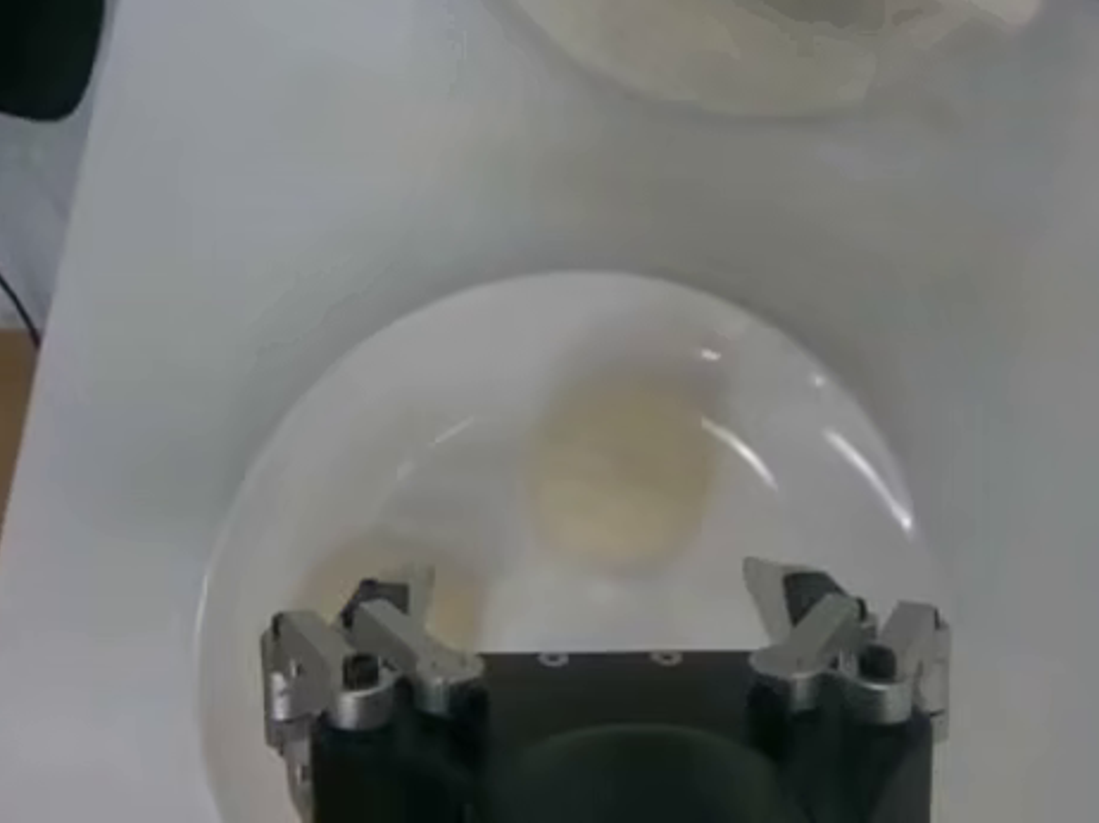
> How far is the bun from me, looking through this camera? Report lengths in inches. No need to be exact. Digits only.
14
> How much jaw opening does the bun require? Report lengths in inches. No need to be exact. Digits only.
3
